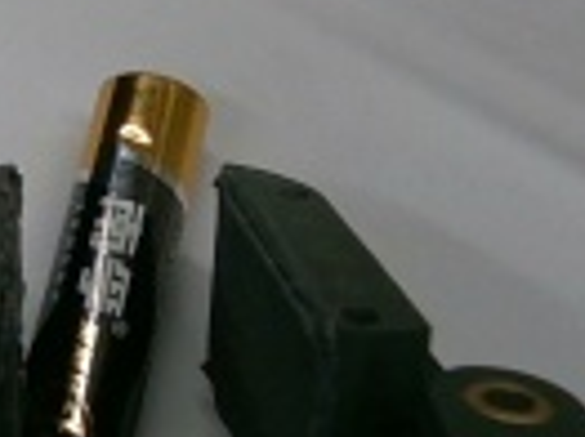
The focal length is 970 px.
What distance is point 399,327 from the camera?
0.07 m

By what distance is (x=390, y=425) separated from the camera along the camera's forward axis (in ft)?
0.25

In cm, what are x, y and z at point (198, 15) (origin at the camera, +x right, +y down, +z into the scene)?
(-1.3, -2.9, 13.8)

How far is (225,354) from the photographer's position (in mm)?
99

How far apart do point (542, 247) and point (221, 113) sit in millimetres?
43

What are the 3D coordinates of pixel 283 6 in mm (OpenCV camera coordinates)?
(-2, -30, 140)

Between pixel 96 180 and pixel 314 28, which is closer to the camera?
pixel 96 180

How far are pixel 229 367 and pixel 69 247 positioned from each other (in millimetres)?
26

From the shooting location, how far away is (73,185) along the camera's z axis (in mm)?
125

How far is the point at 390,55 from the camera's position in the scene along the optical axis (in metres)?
0.14

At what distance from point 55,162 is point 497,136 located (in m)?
0.06

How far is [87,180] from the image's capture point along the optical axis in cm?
11.7

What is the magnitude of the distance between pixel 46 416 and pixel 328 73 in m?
0.06

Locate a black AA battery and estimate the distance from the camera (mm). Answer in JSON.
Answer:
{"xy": [113, 292], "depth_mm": 101}

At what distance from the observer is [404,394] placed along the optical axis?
7.6 centimetres

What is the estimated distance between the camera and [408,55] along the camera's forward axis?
0.459 ft
